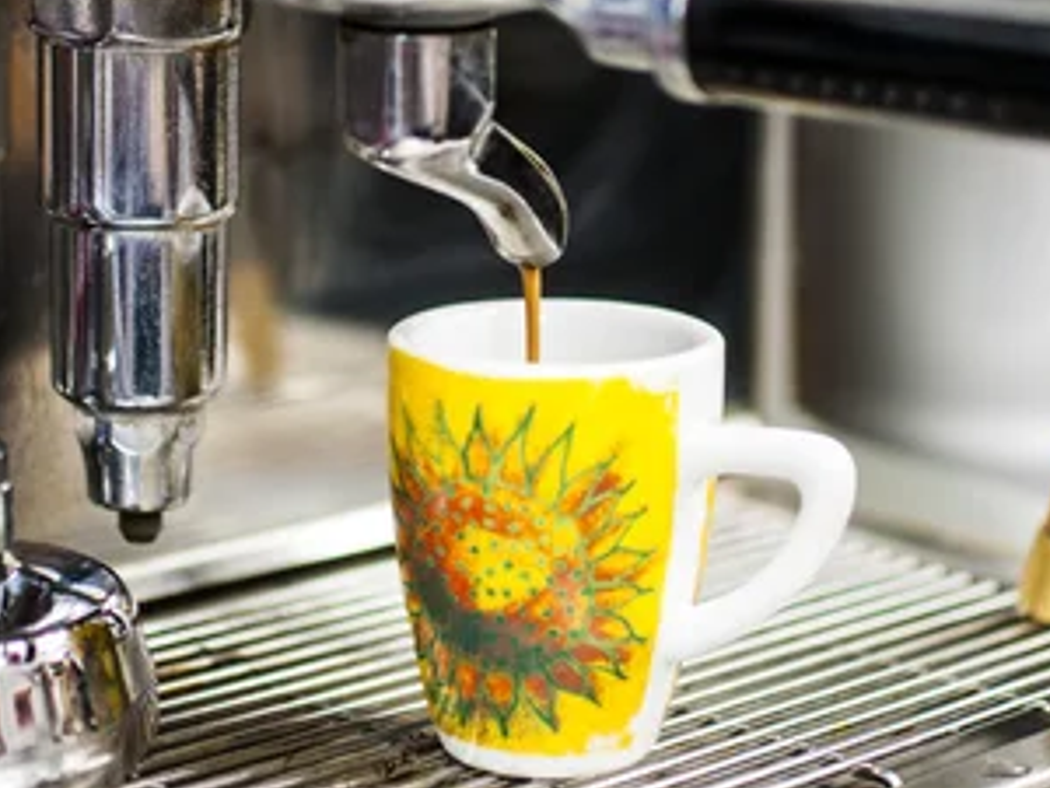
The estimated width of the machine spout is two centimetres.
At its longest, the machine spout measures roughly five centimetres.
